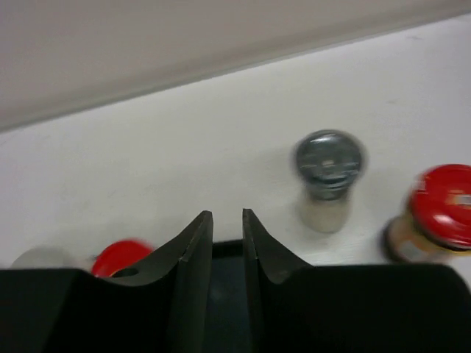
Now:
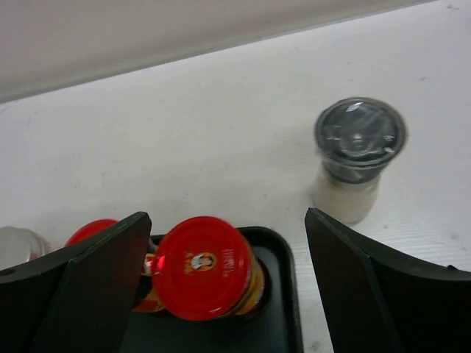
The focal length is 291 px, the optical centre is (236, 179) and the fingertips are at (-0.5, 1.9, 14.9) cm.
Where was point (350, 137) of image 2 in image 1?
[322, 163]
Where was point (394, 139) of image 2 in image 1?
[357, 164]
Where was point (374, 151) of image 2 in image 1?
[341, 175]
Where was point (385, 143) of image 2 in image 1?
[350, 168]
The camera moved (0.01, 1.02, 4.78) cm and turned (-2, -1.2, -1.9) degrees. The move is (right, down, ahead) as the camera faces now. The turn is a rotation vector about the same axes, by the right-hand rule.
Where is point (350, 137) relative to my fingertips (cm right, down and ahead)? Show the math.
Match in image 1: (322, 163)
Lens distortion: small, but the shift is too small to rely on once the turn is undone
Depth by eye: about 20.6 cm
Right of the camera = (x - centre x) * depth / focal length = (350 - 236) * 20.6 / 291 = 8.1 cm
Down from the camera = (y - centre y) * depth / focal length = (137 - 179) * 20.6 / 291 = -3.0 cm
From the fingertips = (right, down, depth) - fingertips = (8.1, -3.0, 20.6) - (-0.5, 1.9, 14.9) = (8.6, -4.9, 5.7) cm
Between the fingers? no
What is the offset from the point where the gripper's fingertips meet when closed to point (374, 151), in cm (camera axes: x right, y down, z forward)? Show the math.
Match in image 1: (341, 175)
Lens distortion: small
Without the rotation = (341, 175) rotated by (2, 1.2, 1.9) degrees = (348, 168)
Parallax in x = 348 - 374 = -26 px
Pixels from centre = 348 - 236 = 112 px
Depth = (focal length * move right - pixels from centre * move ahead) / parallax = (291 * 0.01 - 112 * 4.78) / (-26) = (2.91 - 535.36) / (-26) = -532.45 / (-26) = 20.5 cm
Right of the camera = (x - centre x) * depth / focal length = (374 - 236) * 20.5 / 291 = 9.7 cm
Down from the camera = (y - centre y) * depth / focal length = (151 - 179) * 20.5 / 291 = -2.0 cm
From the fingertips = (right, down, depth) - fingertips = (9.7, -2.0, 20.5) - (-0.5, 1.9, 14.9) = (10.2, -3.9, 5.6) cm
Between the fingers? no
